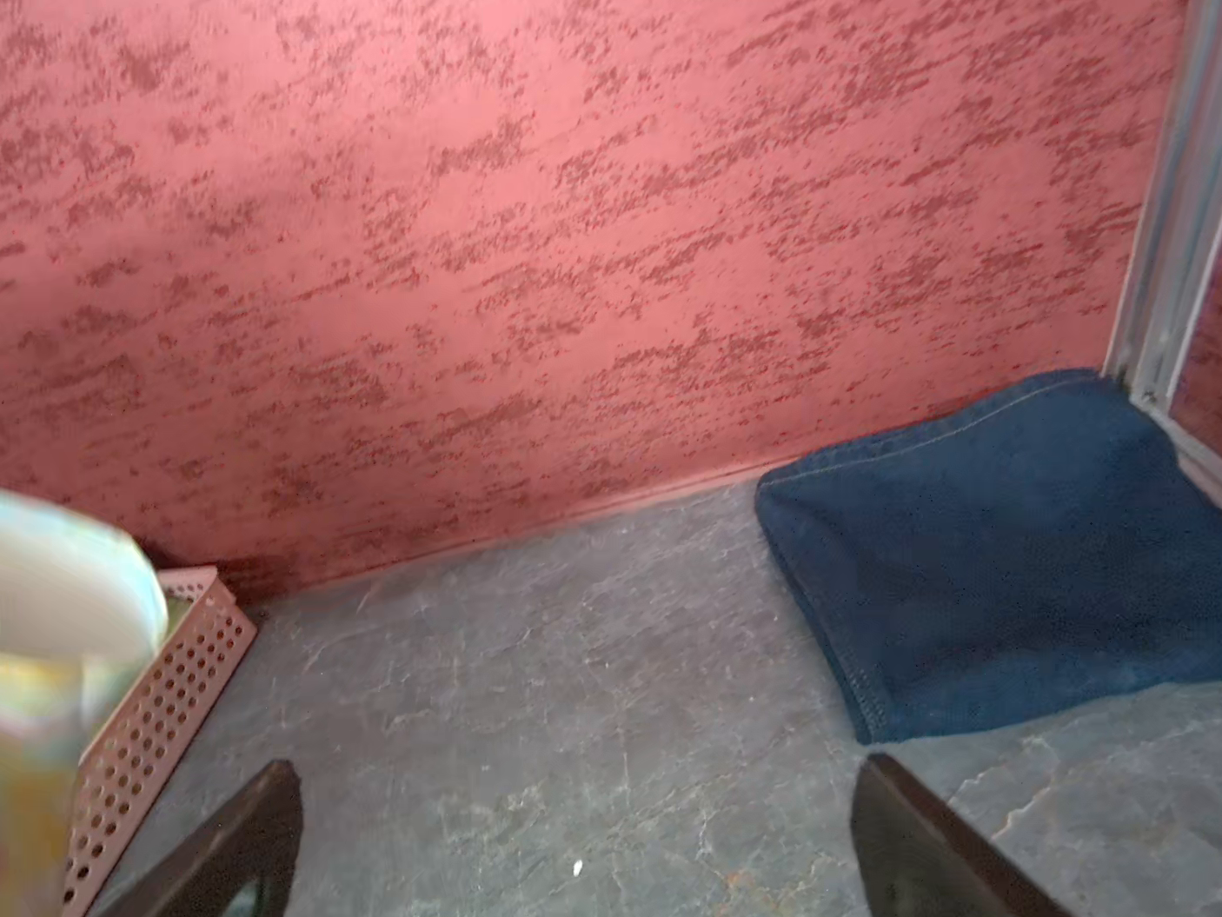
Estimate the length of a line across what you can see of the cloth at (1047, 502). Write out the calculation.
Actual size ≈ 20.3 cm
Edges: (1023, 381), (1087, 699)
Size in the image = √((1087 − 1023)² + (699 − 381)²) = 324 px
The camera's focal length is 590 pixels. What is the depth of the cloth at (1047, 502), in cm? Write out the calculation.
Distance from the camera = focal length × actual size ÷ size in the image = 590 × 20.3 ÷ 324 = 37.0 cm
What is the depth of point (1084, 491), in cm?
37.9
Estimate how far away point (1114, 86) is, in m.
0.385
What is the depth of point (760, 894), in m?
0.323
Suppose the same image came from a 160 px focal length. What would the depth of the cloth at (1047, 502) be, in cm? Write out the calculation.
Distance from the camera = focal length × actual size ÷ size in the image = 160 × 20.3 ÷ 324 = 10.0 cm
